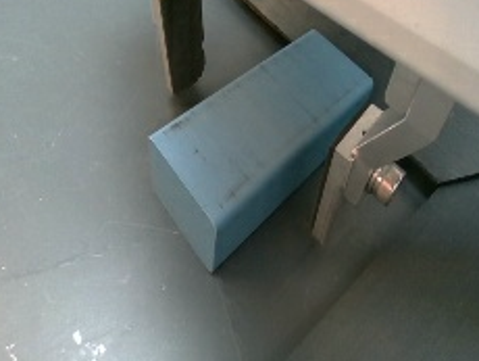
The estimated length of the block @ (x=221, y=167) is 10.1cm.
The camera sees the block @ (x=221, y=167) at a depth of 11.9cm.
